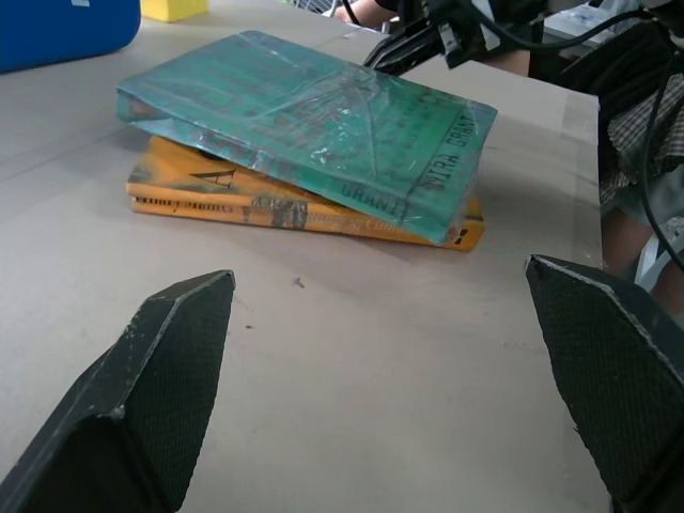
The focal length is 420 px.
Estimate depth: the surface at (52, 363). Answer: That's 16.7 cm.
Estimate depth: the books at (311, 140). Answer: That's 24.3 cm.
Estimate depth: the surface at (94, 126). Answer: That's 31.0 cm.
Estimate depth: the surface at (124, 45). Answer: That's 42.4 cm.
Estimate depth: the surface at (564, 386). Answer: That's 8.5 cm.
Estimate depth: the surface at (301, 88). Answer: That's 30.0 cm.
